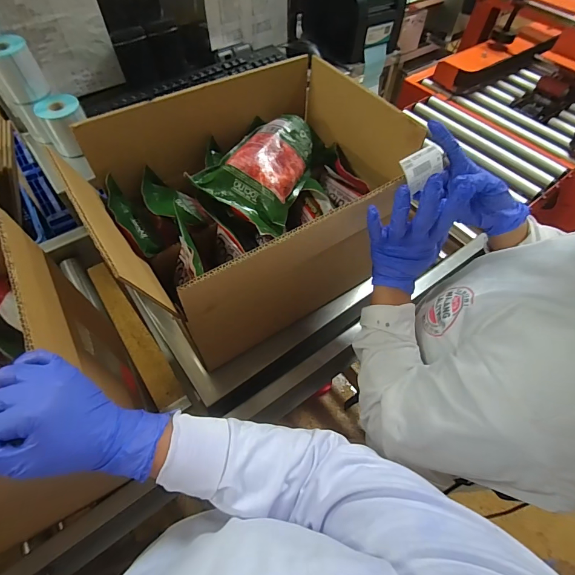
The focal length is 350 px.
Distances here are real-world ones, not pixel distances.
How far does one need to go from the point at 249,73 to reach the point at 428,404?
54.1 cm

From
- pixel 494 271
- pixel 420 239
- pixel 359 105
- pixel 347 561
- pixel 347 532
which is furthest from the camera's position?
pixel 359 105

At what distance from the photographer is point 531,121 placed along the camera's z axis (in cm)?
108.2

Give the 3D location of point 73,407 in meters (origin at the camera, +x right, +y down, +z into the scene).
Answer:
(-0.167, 0.094, 0.277)

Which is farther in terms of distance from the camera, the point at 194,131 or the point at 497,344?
the point at 194,131

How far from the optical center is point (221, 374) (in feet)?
2.145

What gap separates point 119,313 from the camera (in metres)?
1.576

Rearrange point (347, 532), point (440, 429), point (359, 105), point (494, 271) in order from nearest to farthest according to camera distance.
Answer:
point (347, 532)
point (440, 429)
point (494, 271)
point (359, 105)

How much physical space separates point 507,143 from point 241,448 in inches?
44.93

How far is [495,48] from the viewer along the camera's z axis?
121.7 cm

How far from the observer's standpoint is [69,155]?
639mm

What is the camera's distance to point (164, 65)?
71.5cm

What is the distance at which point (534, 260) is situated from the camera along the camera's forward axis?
0.419 metres

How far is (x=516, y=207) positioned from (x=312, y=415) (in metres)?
1.120

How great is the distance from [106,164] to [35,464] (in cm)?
43.0

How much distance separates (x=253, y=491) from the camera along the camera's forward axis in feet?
1.069

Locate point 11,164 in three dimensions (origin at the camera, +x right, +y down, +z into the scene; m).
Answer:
(-1.033, -0.461, 1.325)

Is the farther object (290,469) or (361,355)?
(361,355)

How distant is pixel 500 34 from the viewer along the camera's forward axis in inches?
46.09

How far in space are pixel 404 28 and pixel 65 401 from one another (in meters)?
2.132

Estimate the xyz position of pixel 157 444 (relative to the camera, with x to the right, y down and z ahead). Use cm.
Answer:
(-11.4, 13.7, 30.8)

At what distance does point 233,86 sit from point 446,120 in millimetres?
807

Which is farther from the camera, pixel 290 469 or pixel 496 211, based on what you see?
pixel 496 211
